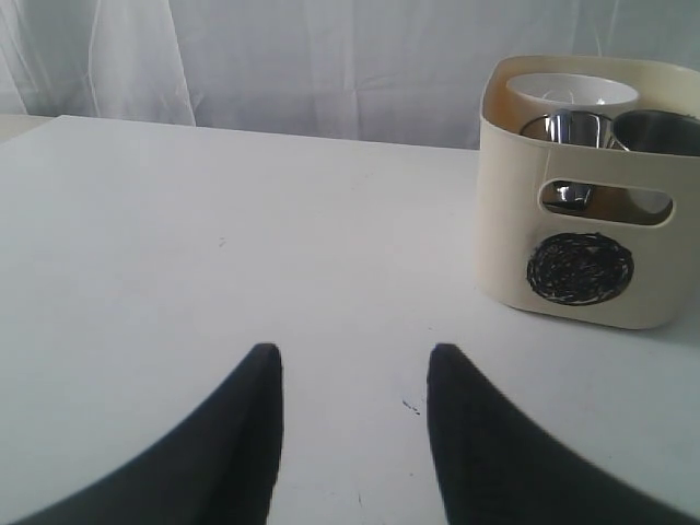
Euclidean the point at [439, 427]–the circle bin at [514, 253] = 0.303m
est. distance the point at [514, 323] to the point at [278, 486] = 0.213m
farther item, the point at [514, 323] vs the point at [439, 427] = The point at [514, 323]
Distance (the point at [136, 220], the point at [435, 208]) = 0.311m
